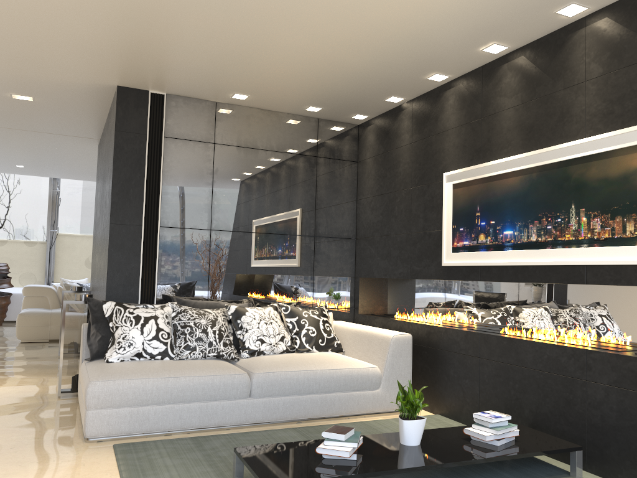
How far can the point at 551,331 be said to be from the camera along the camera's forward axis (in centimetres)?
392

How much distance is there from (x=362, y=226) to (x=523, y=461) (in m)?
3.11

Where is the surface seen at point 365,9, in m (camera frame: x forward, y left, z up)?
(3.58, -0.30, 1.49)

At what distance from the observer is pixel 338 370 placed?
4512 mm

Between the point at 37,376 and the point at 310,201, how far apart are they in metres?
3.48

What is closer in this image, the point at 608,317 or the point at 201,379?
the point at 608,317

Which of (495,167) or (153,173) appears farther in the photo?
(153,173)

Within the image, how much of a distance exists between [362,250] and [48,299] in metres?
6.18

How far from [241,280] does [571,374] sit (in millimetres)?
3221

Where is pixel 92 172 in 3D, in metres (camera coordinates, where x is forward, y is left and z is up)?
(9.89, 4.05, 1.20)

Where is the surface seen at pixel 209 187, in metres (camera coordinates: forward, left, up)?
(5.53, 1.09, 0.52)

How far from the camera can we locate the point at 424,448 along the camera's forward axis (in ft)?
10.4

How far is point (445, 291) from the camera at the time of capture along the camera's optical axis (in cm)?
531

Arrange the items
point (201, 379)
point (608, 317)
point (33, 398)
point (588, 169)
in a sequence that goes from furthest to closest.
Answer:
point (33, 398) → point (201, 379) → point (608, 317) → point (588, 169)

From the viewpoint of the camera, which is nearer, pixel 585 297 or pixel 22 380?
pixel 585 297

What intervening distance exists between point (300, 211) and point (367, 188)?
0.79 metres

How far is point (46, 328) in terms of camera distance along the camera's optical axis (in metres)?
8.58

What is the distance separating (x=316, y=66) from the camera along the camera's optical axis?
4.60m

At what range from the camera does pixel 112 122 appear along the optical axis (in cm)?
553

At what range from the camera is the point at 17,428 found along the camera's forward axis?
399cm

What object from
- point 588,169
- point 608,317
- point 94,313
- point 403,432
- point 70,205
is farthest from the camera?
point 70,205

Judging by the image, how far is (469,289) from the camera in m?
5.00

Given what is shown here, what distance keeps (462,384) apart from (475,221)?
1.32 meters
